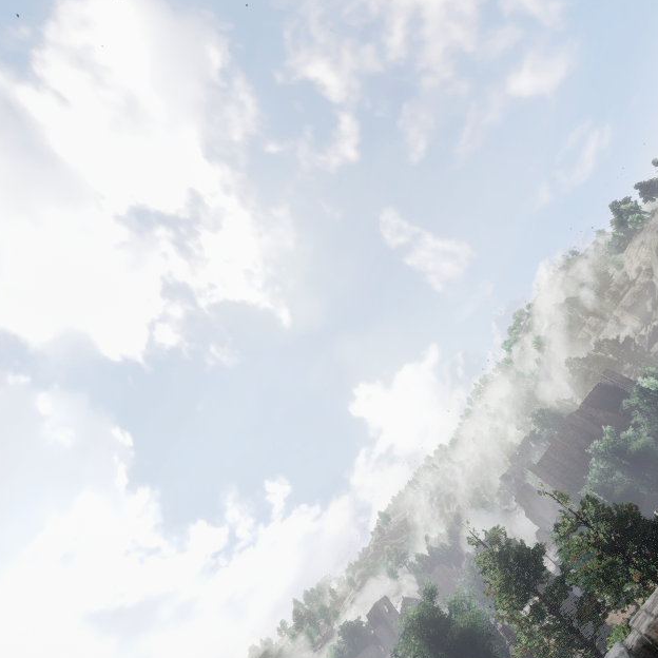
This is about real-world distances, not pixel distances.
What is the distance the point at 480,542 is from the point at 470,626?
54.8 ft

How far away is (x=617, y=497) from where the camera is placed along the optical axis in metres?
36.3

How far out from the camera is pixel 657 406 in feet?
128

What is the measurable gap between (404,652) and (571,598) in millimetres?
17438

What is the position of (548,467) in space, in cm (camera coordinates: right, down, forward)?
(3142, 1990, 4780)

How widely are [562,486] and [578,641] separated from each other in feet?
104

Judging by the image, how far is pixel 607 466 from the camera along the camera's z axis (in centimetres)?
3602

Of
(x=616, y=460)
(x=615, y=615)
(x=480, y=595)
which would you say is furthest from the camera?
(x=480, y=595)

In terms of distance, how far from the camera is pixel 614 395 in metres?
55.1

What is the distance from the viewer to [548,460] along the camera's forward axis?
48127 millimetres

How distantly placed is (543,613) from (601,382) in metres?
50.6

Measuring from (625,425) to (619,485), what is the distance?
43.7ft

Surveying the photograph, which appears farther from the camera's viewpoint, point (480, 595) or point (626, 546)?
point (480, 595)

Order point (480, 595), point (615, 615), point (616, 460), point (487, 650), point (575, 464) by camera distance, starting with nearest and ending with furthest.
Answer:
point (487, 650)
point (615, 615)
point (616, 460)
point (575, 464)
point (480, 595)

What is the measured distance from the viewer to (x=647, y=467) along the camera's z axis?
3666cm

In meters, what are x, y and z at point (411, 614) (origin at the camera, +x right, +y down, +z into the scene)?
(8.18, 28.15, 32.86)

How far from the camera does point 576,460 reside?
152 feet

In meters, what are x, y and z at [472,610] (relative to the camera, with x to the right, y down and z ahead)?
(13.60, 26.58, 31.47)

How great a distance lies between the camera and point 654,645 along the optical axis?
6.05 metres

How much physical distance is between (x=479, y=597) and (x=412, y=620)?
29.0 metres

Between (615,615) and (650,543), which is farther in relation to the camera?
(615,615)

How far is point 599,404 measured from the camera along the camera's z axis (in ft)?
182

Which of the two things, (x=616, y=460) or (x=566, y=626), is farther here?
(x=616, y=460)
